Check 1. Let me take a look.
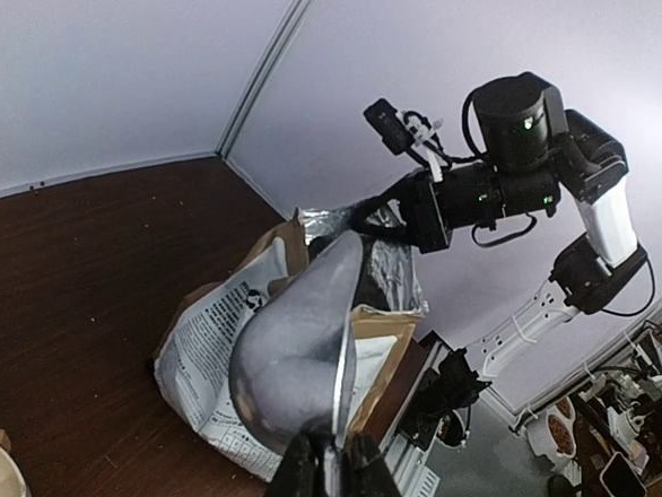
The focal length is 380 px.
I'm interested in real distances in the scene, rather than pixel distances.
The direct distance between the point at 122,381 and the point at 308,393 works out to 0.42 m.
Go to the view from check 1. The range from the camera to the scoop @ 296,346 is 0.10 m.
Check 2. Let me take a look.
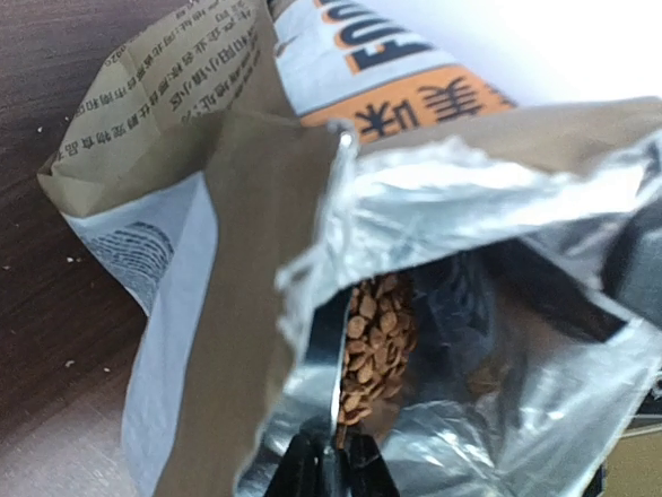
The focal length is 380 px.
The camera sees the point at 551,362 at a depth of 0.10 m.
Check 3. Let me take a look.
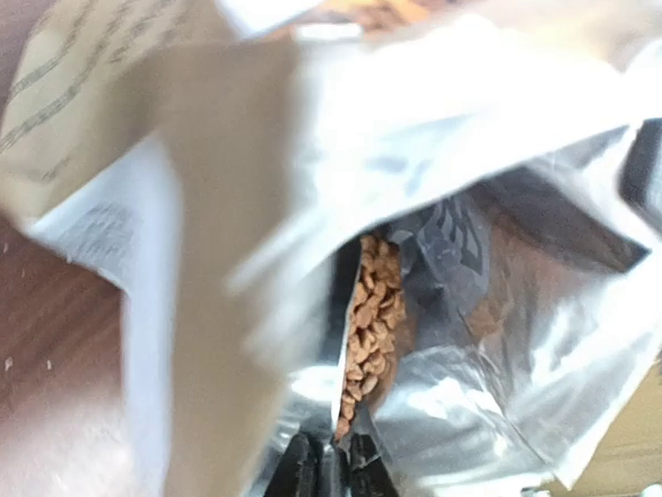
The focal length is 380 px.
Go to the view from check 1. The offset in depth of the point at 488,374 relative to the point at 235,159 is -0.42 m.
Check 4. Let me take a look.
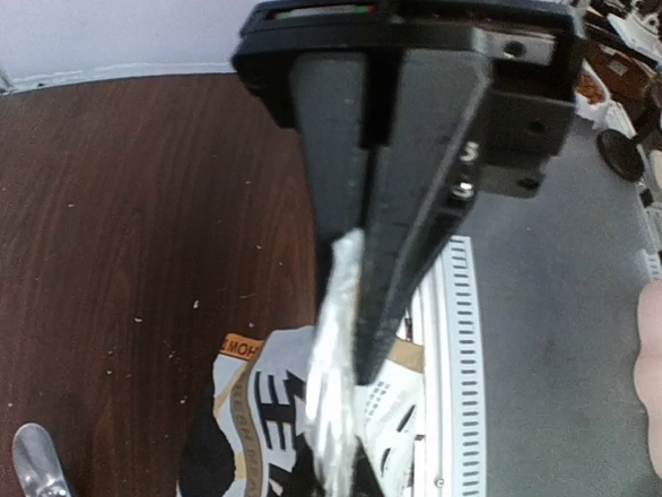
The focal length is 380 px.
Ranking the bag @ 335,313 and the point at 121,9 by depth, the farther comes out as the point at 121,9.
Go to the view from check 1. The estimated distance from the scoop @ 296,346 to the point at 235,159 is 0.94 m.
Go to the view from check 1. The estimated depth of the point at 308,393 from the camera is 0.09 m.
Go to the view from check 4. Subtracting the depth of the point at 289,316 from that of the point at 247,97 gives 0.13 m.
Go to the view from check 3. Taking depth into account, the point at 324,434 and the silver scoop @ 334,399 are 0.01 m apart.
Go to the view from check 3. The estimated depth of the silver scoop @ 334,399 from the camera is 0.09 m.
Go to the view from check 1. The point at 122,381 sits 0.41 m from the camera.
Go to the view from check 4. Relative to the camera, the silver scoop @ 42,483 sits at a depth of 0.25 m.
